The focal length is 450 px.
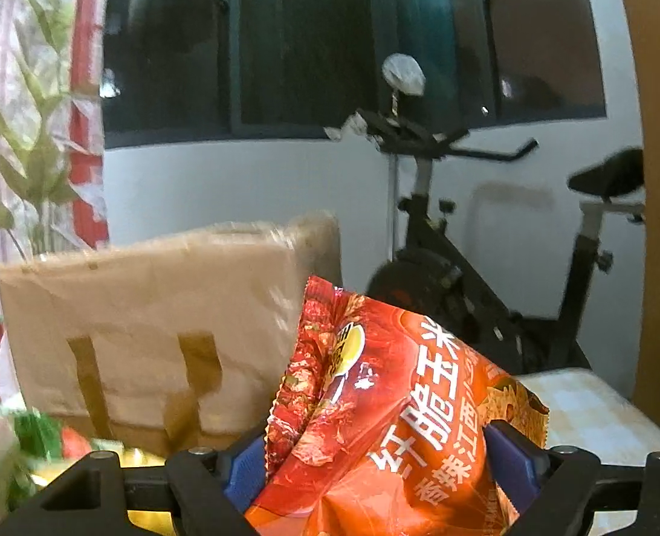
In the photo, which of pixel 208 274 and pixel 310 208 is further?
pixel 310 208

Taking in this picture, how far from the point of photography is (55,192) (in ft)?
2.60

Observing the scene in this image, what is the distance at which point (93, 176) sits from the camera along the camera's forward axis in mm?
903

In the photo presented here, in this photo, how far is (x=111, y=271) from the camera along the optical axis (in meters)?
0.30

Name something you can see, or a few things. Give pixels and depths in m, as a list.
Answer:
- red-orange corn snack packet (386, 432): 0.110 m
- exercise bike (478, 284): 1.267 m

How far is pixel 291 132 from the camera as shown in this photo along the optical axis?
5.479 ft

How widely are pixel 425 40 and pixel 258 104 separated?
33.23 inches

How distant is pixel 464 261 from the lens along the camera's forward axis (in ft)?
4.31

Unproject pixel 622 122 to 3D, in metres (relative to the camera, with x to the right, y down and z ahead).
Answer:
(0.827, -0.451, 1.058)

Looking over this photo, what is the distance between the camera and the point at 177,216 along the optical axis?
1335mm

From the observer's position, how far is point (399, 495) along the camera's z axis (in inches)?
4.08

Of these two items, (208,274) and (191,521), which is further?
(208,274)

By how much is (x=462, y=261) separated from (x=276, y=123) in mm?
887

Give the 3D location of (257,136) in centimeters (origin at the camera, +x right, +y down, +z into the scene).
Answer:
(-26.9, -47.6, 157.3)

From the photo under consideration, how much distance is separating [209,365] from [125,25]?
1562 millimetres

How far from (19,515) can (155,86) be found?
1.64m

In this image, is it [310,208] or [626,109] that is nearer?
[626,109]

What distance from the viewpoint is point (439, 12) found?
1777mm
